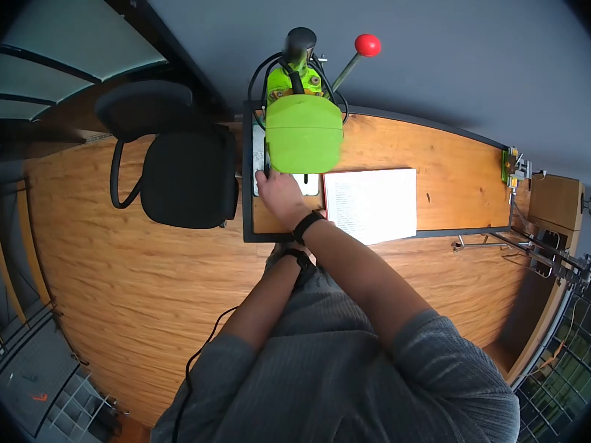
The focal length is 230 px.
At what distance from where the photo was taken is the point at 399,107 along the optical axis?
58.1 centimetres

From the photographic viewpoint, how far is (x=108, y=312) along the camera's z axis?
4.916ft

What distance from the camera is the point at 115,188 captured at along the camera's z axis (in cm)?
74.5

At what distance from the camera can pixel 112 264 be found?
1.420 m

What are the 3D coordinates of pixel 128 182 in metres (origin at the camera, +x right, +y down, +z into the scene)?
(-1.285, -0.300, 1.382)

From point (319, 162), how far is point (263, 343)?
0.972 feet

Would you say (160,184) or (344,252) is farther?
(160,184)

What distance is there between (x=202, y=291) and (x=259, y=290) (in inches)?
56.19

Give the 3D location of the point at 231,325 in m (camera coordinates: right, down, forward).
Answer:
(-0.108, 0.175, 0.345)

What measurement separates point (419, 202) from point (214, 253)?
133.0 centimetres

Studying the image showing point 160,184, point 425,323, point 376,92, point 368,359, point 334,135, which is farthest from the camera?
point 160,184

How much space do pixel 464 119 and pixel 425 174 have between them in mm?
299

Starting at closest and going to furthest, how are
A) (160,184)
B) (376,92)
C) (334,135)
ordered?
(334,135) < (376,92) < (160,184)

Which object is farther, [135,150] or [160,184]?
[135,150]

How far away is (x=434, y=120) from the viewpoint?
602 millimetres

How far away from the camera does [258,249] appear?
1.543 m

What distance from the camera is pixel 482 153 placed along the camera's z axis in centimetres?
64.7

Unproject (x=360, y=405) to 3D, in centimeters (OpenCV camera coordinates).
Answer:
(7.0, 19.8, 17.7)

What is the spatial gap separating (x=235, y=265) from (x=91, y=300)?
1591 millimetres

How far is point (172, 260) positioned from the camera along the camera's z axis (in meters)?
1.471

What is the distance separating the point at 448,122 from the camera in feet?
1.973

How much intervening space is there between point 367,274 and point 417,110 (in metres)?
0.575

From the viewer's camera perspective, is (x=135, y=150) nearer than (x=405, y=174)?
No
